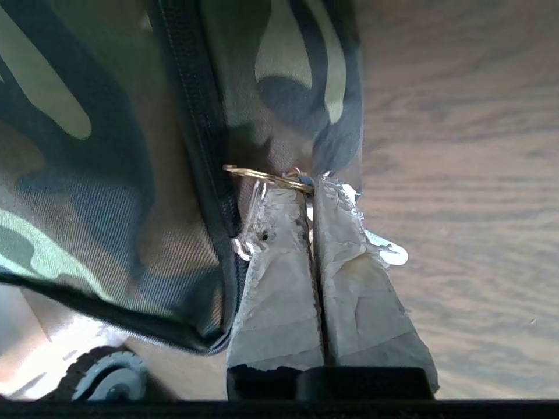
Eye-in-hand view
Point (519, 61) is how far from the camera?
20.7 centimetres.

Could you estimate how far point (146, 220) is from the camera?
17.5 centimetres.

From the camera's point of view, which is nearer: point (448, 138) or point (128, 235)?
Point (128, 235).

Does the camera see point (424, 244) from a shorter distance than point (36, 177)?
No.

How far does point (377, 51) lie from the point of view of this shot?
24.0 centimetres.

I'd like to know the distance between point (448, 138) and point (424, 244).
8.4 centimetres.

